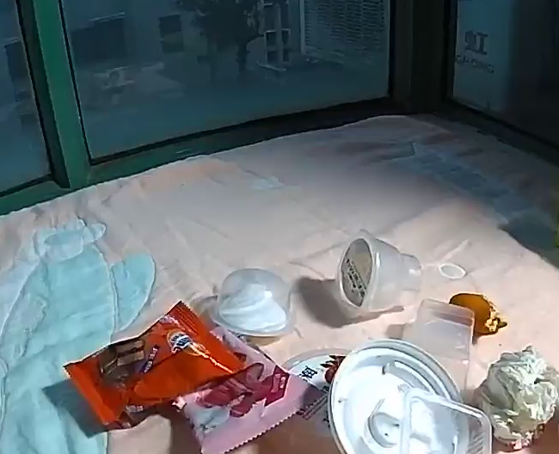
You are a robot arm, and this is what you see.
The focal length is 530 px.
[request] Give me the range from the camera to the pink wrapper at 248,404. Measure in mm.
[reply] ~301 millimetres.
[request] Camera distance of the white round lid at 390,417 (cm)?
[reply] ~29.4 centimetres.
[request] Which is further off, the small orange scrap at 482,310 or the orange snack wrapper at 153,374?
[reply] The small orange scrap.
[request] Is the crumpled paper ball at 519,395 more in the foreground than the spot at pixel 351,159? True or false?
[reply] True.
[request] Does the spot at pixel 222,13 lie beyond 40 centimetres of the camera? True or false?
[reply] True.
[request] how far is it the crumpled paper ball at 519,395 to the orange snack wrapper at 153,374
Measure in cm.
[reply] ~22.8 centimetres.
